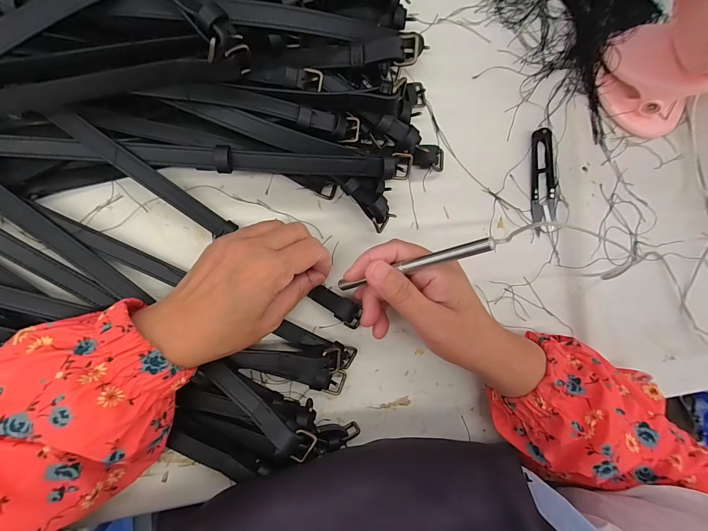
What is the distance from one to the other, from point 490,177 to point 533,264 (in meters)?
0.096

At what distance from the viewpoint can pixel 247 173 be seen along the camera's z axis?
0.290 meters

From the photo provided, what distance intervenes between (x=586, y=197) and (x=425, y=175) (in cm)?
16.0

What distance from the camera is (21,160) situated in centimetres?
24.8

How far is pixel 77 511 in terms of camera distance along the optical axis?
20.8 centimetres

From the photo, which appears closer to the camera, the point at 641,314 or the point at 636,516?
the point at 636,516

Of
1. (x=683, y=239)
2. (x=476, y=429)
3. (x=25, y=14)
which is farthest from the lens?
(x=683, y=239)

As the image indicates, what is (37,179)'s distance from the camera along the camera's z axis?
254 millimetres

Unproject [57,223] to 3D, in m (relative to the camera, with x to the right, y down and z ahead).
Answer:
(-0.223, -0.031, 0.248)

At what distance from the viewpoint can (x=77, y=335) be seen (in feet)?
0.683

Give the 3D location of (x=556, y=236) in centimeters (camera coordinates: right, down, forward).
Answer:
(20.1, -2.8, 32.6)

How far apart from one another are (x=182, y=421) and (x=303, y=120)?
9.91 inches

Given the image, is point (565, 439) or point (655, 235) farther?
point (655, 235)

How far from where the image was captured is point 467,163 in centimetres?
31.9

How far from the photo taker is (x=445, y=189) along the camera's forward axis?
1.037ft

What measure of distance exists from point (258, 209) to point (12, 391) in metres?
0.192

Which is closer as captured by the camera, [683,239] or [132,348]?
[132,348]

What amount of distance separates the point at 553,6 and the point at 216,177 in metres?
0.358

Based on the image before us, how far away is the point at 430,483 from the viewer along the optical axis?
0.216 metres

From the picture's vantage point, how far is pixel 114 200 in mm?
272

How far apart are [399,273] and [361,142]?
140 mm

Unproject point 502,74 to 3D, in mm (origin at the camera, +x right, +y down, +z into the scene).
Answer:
(147, -189, 326)

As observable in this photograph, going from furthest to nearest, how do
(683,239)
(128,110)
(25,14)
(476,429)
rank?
1. (683,239)
2. (476,429)
3. (128,110)
4. (25,14)
